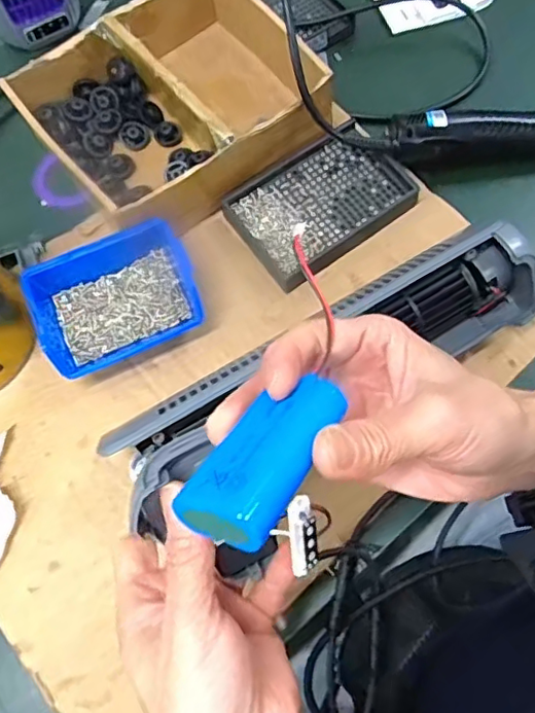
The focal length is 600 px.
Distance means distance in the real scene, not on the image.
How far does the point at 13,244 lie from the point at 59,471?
19.1 centimetres

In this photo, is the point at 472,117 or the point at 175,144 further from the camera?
the point at 175,144

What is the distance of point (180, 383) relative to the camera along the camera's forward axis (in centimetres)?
44.9

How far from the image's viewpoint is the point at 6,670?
15.82 inches

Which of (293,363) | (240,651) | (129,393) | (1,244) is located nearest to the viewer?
(293,363)

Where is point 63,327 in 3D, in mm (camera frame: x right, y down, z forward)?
(-148, -23, 454)

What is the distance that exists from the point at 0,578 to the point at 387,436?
12.21 inches

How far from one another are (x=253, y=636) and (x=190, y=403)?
0.13 metres

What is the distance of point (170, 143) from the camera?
50.9 cm

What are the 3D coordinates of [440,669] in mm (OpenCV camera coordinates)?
(118, 209, 417)

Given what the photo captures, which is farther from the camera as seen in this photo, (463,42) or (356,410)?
(463,42)

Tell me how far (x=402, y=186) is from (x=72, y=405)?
0.30 metres

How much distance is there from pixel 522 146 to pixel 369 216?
5.62 inches

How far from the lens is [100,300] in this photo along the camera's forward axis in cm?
46.2

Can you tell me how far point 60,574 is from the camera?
0.41 meters

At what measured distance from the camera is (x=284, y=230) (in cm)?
46.4

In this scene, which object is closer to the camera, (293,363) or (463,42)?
(293,363)

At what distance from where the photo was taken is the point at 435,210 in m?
0.48

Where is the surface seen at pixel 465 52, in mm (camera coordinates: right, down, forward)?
(184, -283, 524)

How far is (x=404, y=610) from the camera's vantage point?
46.5 centimetres

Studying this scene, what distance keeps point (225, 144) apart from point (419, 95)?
0.721 ft

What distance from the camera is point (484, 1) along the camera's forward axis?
547 millimetres

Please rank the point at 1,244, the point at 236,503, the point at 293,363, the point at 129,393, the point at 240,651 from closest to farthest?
1. the point at 236,503
2. the point at 293,363
3. the point at 240,651
4. the point at 129,393
5. the point at 1,244
